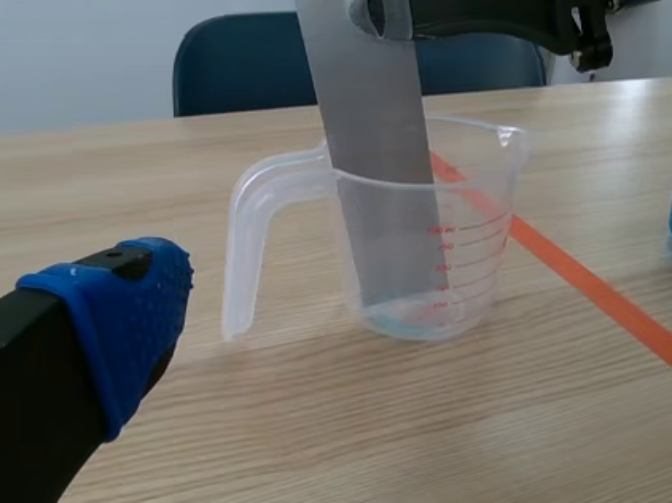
How far is the plate at 373,137 from where the picture was taken, in centimeters? -> roughly 26.1 cm
Find the distance between point 499,249 and the plate at 373,137. [centimeters] -> roughly 7.9 cm
camera to point 311,233 distance pls
[centimeters] -> roughly 40.7 cm
Check whether point 499,249 lies at a greater depth than point 109,378. Reply YES or NO. -> YES
